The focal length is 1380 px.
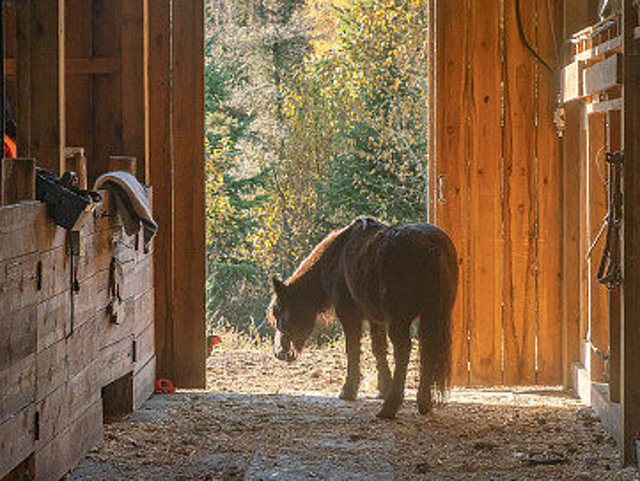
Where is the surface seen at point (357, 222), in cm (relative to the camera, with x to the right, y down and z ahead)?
(25, -12, 923)

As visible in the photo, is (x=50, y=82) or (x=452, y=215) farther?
(x=452, y=215)

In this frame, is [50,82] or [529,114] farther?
[529,114]

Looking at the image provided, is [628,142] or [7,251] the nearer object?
[7,251]

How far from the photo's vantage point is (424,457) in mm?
7275

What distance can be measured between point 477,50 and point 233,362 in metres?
3.39

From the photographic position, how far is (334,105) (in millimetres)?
18155

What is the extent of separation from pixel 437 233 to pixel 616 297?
1357 millimetres

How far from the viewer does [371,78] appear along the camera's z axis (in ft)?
56.0

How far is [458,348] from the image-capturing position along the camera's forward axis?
987 centimetres

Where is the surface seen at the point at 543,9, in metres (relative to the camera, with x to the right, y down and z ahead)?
(1.57, -1.62, 9.71)

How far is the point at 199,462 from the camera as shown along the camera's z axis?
7.15 metres

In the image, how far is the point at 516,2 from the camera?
31.7 ft

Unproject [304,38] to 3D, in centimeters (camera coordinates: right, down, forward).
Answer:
(-30, -387, 2654)

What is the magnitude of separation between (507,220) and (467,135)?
67 centimetres

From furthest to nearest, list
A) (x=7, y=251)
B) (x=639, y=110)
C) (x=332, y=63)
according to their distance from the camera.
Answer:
(x=332, y=63), (x=639, y=110), (x=7, y=251)

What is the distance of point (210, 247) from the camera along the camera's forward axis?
18.8 meters

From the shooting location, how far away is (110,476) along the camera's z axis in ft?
22.2

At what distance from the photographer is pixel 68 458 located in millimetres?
6735

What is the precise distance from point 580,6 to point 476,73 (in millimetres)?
853

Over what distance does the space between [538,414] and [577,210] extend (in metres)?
1.66

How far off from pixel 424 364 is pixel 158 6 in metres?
3.07

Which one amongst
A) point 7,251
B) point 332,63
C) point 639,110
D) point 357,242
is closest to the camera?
point 7,251
